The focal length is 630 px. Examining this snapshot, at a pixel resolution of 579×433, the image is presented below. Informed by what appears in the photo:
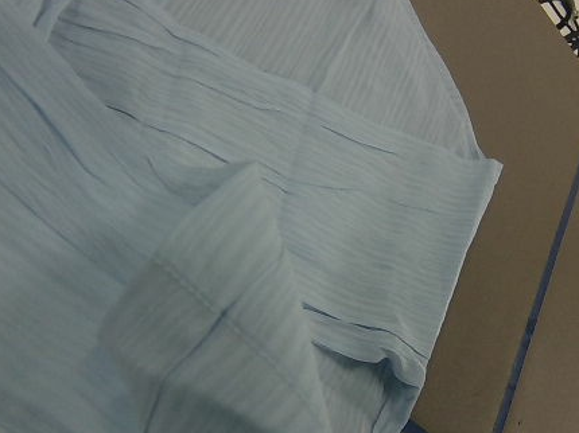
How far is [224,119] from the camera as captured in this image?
35.3 centimetres

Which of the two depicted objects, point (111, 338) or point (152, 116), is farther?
point (152, 116)

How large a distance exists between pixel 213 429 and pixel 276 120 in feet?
0.686

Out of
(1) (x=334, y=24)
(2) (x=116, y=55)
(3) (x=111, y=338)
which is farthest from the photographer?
(1) (x=334, y=24)

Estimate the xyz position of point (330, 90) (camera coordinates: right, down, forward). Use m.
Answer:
(0.026, -0.081, 0.408)

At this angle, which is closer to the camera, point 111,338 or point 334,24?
point 111,338

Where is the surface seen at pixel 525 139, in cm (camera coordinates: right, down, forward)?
(20.1, -6.6, 53.6)

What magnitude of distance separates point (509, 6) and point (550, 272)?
0.232 metres

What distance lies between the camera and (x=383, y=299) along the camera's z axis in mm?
396

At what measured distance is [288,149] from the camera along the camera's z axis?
37.8cm

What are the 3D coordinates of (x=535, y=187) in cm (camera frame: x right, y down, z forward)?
(20.9, -2.4, 53.4)

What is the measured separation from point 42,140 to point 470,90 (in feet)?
1.112

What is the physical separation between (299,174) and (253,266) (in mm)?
151

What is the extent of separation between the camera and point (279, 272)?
0.240 m

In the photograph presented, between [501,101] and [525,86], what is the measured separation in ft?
0.139

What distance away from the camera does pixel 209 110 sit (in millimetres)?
348

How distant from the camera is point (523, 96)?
0.542m

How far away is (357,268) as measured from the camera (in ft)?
1.294

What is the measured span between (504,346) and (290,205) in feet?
0.737

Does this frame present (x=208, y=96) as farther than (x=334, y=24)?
No

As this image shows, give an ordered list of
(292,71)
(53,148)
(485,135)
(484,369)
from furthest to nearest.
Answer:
(485,135) > (484,369) > (292,71) > (53,148)

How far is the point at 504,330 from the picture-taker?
0.482 m

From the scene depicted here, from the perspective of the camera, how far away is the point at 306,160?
38.5 cm
